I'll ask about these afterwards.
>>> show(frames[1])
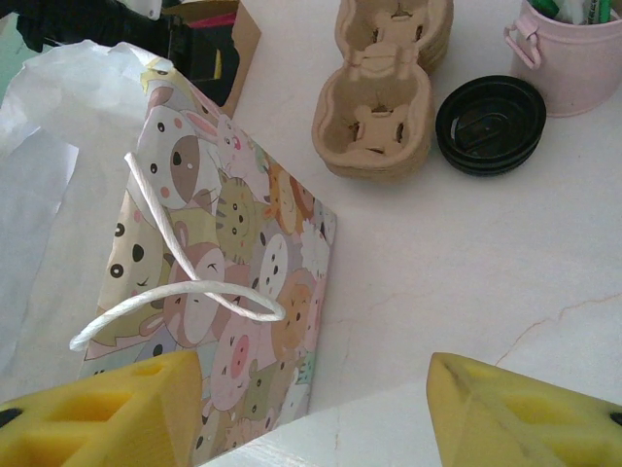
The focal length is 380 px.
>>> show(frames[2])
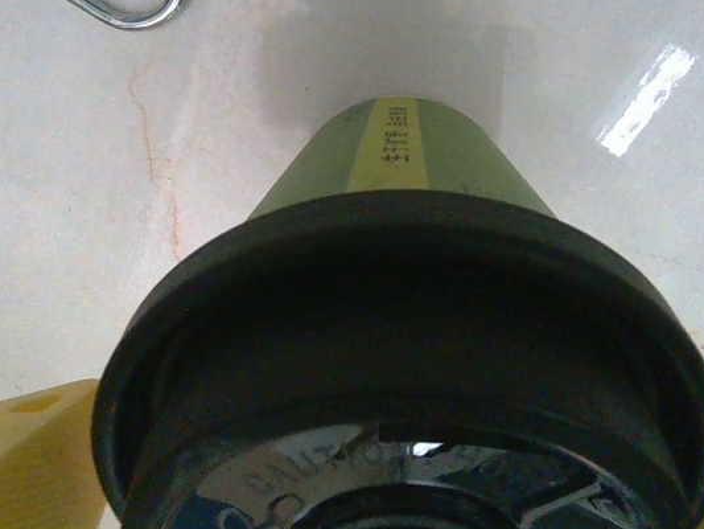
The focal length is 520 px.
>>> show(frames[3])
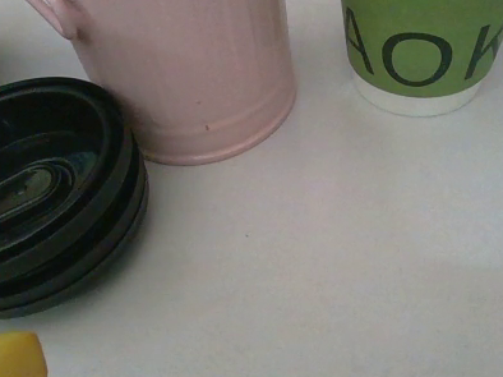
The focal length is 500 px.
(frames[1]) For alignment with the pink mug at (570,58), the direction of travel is right.
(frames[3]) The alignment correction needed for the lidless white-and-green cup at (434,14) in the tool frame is 5 cm to the right and 4 cm up.
